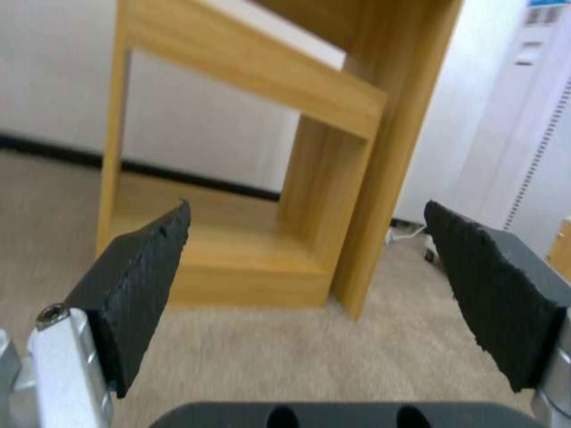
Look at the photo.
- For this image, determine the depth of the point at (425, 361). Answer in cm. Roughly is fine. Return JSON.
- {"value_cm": 84}
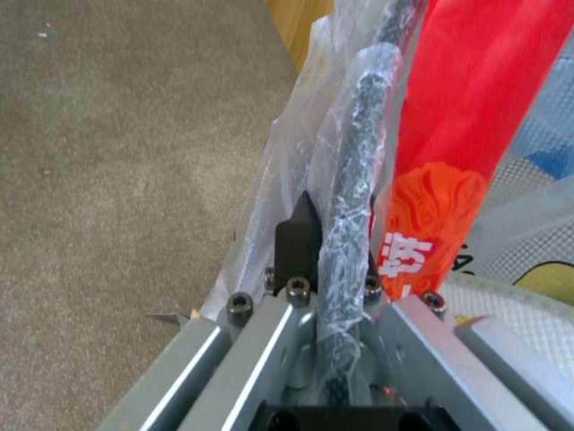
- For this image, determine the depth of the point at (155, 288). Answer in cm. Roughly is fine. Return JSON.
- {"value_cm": 41}
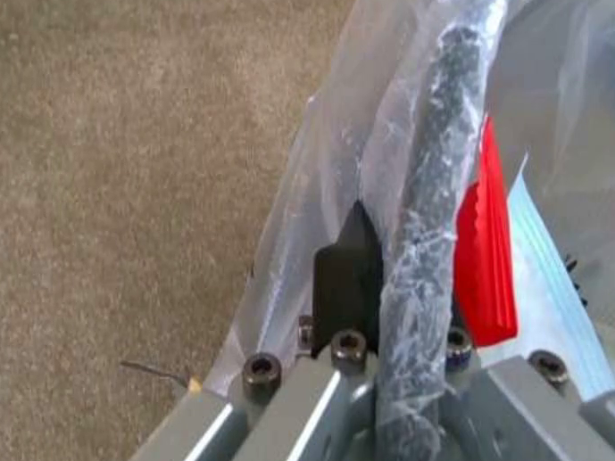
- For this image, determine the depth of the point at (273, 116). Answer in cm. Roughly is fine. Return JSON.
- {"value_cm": 48}
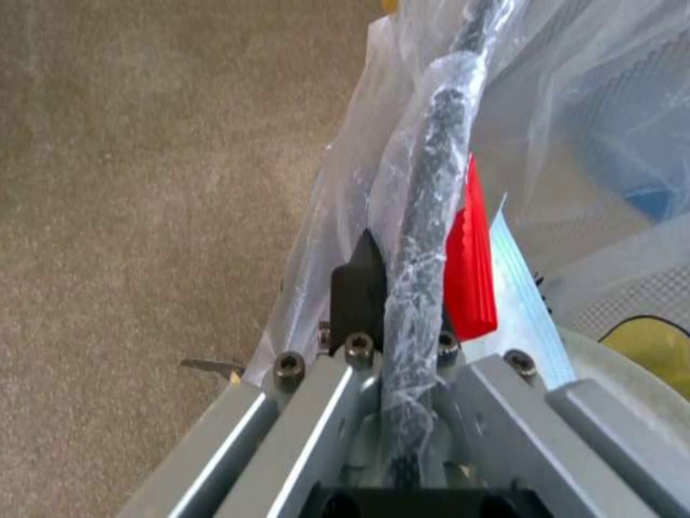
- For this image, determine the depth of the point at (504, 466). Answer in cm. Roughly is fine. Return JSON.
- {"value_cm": 8}
